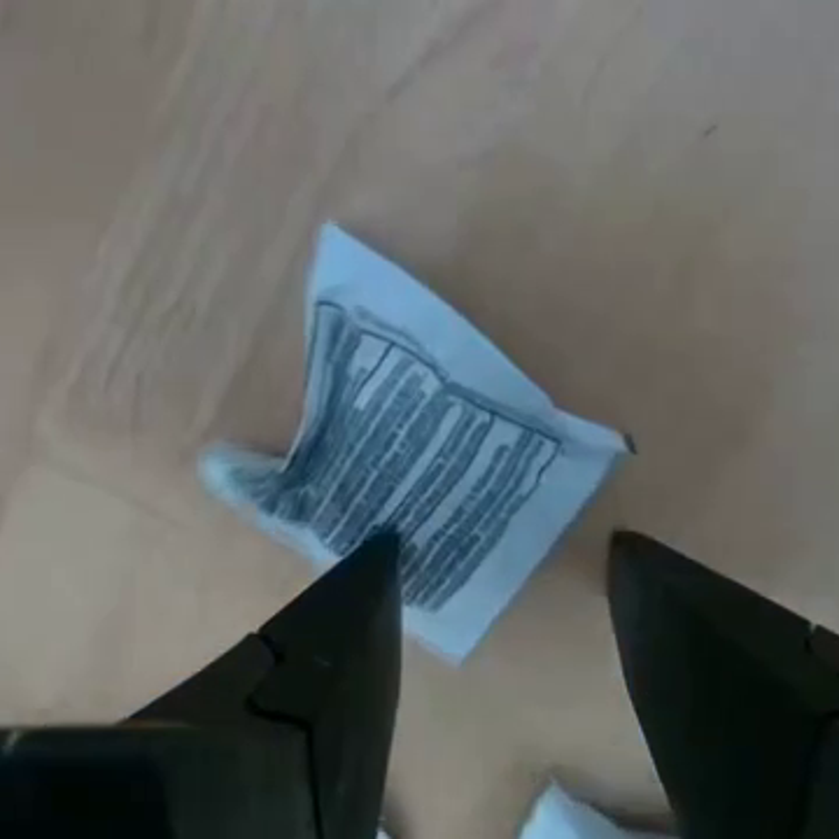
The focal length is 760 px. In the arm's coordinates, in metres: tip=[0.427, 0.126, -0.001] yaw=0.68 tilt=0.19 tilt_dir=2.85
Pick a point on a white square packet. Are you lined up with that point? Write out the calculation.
White square packet: pixel (422, 462)
Going straight down, the gripper lands at: (500, 559)
Error right in the image ≈ -0.010 m
Error up in the image ≈ 0.016 m
Image right, in the arm's axes = (cos(yaw), sin(yaw)) = (cos(0.68), sin(0.68)) = (0.778, 0.629)
Image up, in the arm's axes = (-sin(yaw), cos(yaw)) = (-0.629, 0.778)
Move = error right · image right + error up · image up = -0.010 · (0.778, 0.629) + 0.016 · (-0.629, 0.778) = (-0.018, 0.006) m
New position = tip + move = (0.427, 0.126) + (-0.018, 0.006) = (0.409, 0.132) m
Length of the move = √((-0.018)² + 0.006²) = 0.019 m
Lined up (within 0.02 m)? 0.019 < 0.02, so yes
